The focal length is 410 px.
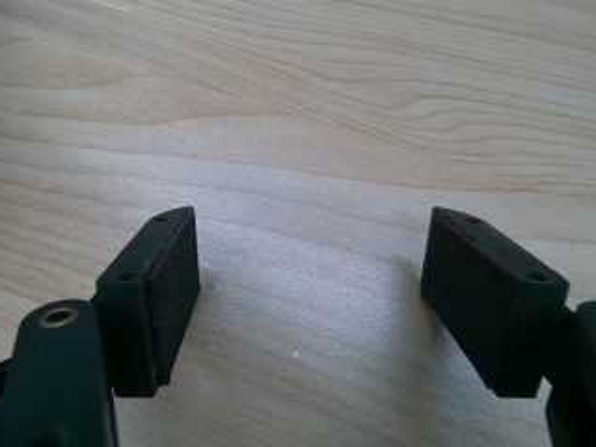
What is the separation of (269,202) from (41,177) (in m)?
0.071

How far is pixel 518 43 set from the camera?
0.159 metres

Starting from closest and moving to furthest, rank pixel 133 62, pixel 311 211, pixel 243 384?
pixel 243 384 < pixel 311 211 < pixel 133 62

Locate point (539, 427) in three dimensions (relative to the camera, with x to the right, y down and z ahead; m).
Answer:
(0.055, 0.047, 0.095)

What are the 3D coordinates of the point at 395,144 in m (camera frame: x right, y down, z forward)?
(0.032, -0.026, 0.134)

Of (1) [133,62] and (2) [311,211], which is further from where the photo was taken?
(1) [133,62]

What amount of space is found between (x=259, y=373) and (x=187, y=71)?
108mm

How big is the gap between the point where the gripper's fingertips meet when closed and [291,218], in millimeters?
11

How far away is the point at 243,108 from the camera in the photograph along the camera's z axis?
0.452ft

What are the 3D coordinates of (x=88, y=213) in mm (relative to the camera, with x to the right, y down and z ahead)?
(-62, -3, 116)

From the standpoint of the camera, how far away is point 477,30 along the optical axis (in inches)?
6.34

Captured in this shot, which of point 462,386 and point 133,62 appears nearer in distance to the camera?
point 462,386

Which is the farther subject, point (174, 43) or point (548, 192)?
point (174, 43)

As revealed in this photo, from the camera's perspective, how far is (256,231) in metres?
0.116

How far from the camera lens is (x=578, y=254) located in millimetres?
119

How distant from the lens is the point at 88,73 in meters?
0.143

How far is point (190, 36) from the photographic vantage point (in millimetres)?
154

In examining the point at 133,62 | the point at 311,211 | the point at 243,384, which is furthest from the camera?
the point at 133,62

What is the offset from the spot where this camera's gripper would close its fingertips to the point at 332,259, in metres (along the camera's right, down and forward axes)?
(0.006, 0.004, 0.001)

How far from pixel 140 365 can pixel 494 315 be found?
6.1cm

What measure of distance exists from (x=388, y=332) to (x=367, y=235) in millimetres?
28

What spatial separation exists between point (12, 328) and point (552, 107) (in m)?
0.182

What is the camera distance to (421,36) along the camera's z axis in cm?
15.8

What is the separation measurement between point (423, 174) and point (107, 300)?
0.100 meters

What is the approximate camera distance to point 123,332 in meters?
0.065

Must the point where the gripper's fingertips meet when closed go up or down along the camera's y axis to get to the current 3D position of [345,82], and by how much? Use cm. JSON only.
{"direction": "up", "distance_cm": 5.7}

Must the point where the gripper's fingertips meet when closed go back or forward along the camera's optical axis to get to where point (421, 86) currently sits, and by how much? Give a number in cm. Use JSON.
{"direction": "forward", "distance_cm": 3.4}
